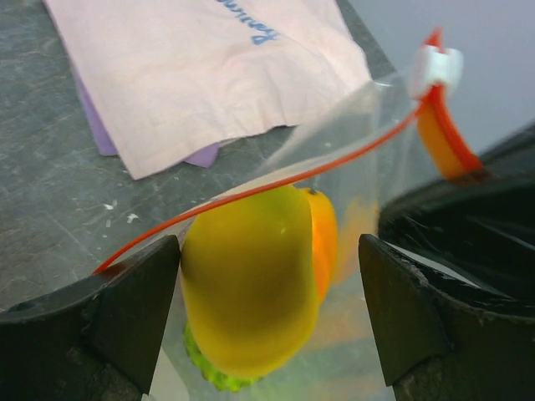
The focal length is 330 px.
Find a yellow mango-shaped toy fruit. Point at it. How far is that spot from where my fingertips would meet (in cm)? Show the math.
Where the fingertips would meet: at (267, 242), depth ≈ 14.9 cm
Yellow mango-shaped toy fruit: at (247, 283), depth ≈ 13.3 cm
Forward = object depth - fingertip depth = 13.3 - 14.9 = -1.6 cm
Right of the fingertips ≈ -0.8 cm
Down from the fingertips ≈ 1.5 cm
Distance = √(forward² + right² + down²) = √((-1.6)² + (-0.8)² + 1.5²) = 2.3 cm
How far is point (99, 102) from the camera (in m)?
0.35
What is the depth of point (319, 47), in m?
0.50
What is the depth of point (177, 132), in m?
0.37
